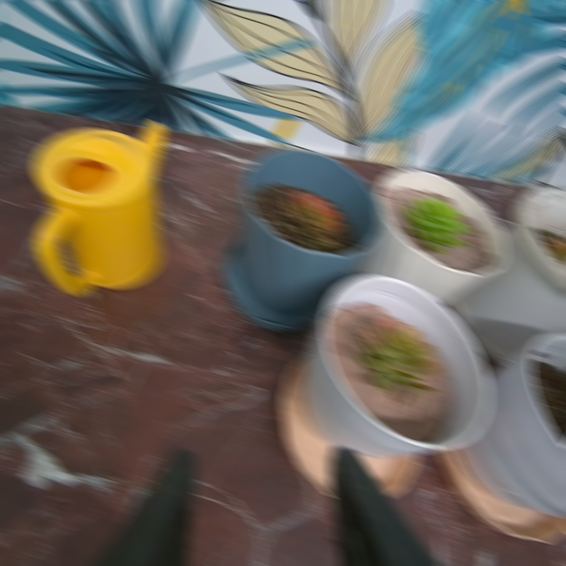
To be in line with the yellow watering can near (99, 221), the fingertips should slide 0.140m to the left.
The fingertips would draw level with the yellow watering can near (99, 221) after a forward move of 0.203m.
